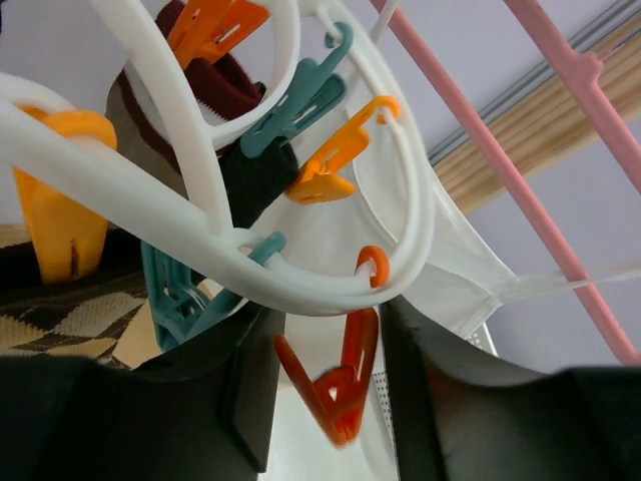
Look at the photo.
[request] Left or right: which way must the jaws travel to line up with the white garment at column 456, row 255?
[reply] Right.
[request] Hey, is the red-orange clothespin at column 336, row 396 within 0.05 m of your fingertips right now? Yes or no?
[reply] Yes.
[request] What's the along-axis gap between the gripper tips and the white garment at column 456, row 255? No need to be exact.
[reply] 0.10 m.
